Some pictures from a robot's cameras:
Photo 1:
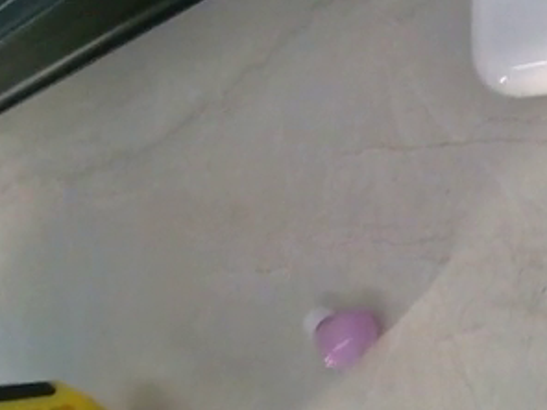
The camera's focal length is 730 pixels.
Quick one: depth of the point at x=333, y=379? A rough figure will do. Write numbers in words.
ten inches
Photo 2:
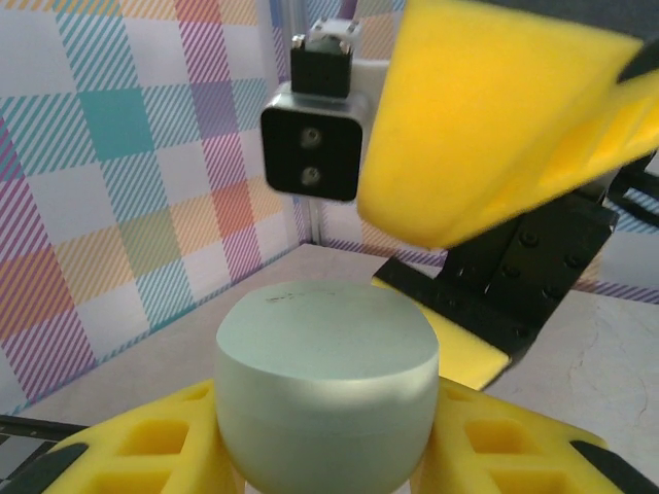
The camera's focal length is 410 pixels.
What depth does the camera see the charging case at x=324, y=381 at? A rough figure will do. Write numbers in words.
two inches
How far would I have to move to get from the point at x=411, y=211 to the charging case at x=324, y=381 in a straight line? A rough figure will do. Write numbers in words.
one inch
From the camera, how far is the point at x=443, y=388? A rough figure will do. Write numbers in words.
three inches
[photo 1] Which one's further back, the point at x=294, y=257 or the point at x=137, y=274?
the point at x=137, y=274
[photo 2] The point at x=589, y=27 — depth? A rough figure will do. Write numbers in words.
two inches
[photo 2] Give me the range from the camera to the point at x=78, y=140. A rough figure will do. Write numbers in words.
twenty inches
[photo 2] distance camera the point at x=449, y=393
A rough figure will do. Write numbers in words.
three inches
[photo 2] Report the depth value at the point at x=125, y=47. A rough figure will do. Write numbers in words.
twenty-two inches
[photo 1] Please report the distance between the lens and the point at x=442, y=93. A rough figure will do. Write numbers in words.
nine inches
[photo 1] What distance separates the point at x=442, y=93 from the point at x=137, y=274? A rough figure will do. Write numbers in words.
six inches
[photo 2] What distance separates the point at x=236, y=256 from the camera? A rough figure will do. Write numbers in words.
thirty inches
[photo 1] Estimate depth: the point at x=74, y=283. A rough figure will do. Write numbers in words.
fourteen inches
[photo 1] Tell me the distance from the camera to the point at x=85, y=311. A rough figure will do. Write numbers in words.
fourteen inches
